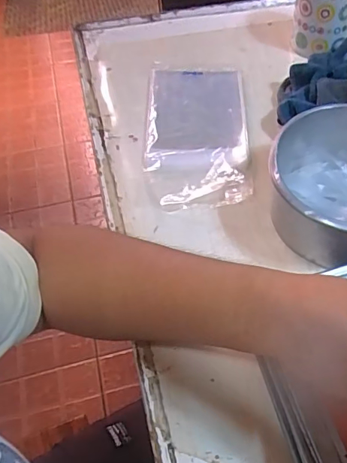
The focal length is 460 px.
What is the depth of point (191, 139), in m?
0.51
